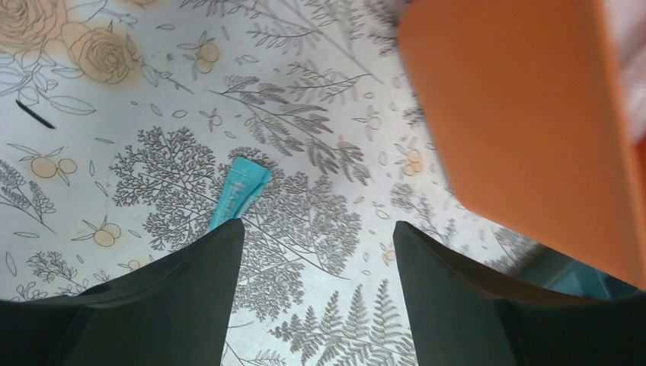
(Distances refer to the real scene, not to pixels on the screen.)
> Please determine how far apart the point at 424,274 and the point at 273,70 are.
14.1 centimetres
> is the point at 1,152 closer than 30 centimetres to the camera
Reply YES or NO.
YES
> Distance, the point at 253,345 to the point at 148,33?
20.2 centimetres
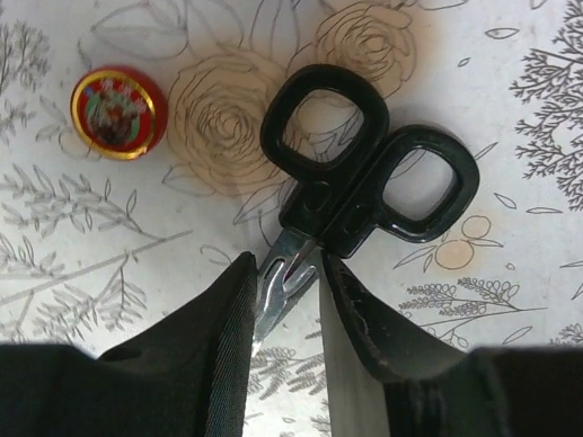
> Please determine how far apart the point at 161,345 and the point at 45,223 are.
9.9 centimetres
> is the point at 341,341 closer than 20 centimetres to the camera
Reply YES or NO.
YES
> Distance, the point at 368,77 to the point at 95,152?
8.2 centimetres
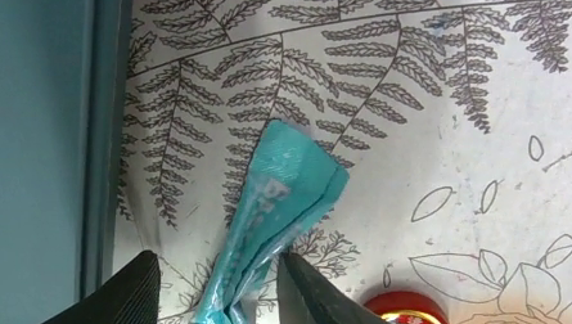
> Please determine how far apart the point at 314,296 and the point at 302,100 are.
4.8 centimetres
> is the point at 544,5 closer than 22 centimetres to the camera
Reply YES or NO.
YES
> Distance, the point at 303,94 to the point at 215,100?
2.1 centimetres
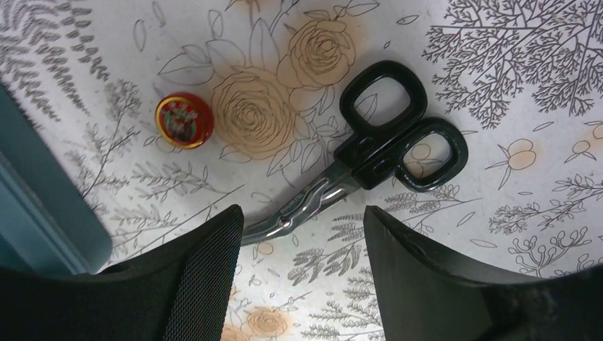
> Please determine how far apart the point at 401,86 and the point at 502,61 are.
3.9 centimetres
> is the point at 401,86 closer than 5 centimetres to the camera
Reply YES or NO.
NO
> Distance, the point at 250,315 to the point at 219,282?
11.1 centimetres
